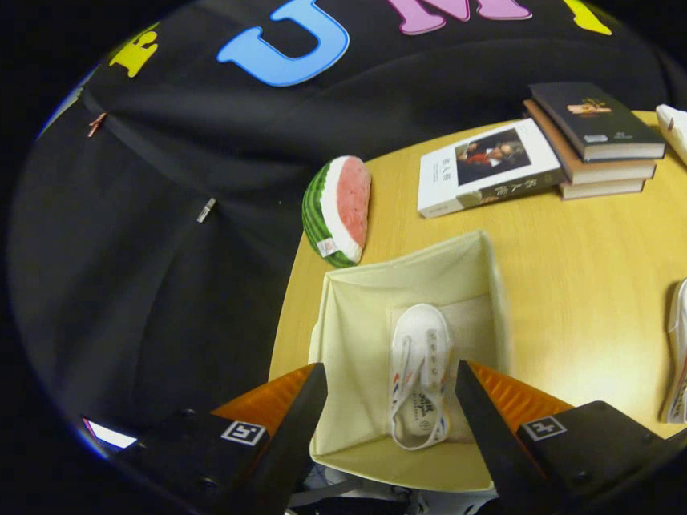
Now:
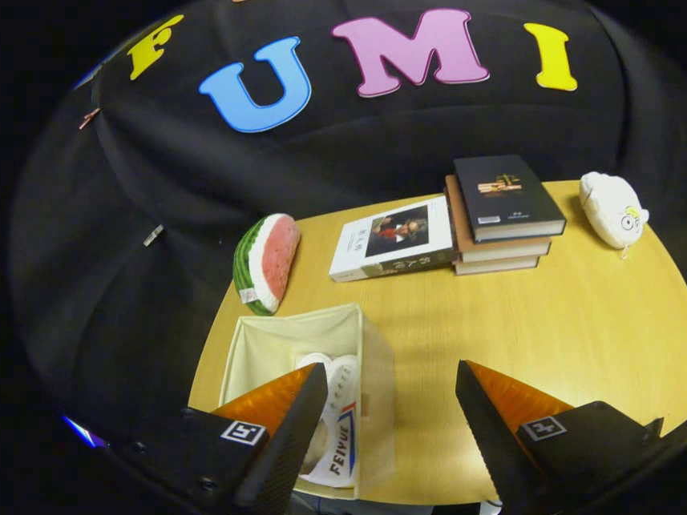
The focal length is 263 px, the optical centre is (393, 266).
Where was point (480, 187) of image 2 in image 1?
[571, 108]
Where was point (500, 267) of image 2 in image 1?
[606, 192]
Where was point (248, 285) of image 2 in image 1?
[324, 236]
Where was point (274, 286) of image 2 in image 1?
[355, 232]
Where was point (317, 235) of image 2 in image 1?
[390, 174]
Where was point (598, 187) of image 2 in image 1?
[675, 118]
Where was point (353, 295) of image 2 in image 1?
[449, 230]
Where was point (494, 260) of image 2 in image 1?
[603, 182]
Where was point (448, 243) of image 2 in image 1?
[554, 164]
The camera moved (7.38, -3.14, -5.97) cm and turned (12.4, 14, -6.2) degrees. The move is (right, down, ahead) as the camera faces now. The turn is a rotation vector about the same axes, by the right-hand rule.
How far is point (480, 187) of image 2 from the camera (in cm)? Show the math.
In image 1: (571, 108)
Lens distortion: too large to triangulate
Depth by eye ≈ 48.6 cm
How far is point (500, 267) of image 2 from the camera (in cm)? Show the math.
In image 1: (606, 192)
Lens distortion: too large to triangulate
Depth by eye ≈ 47.4 cm
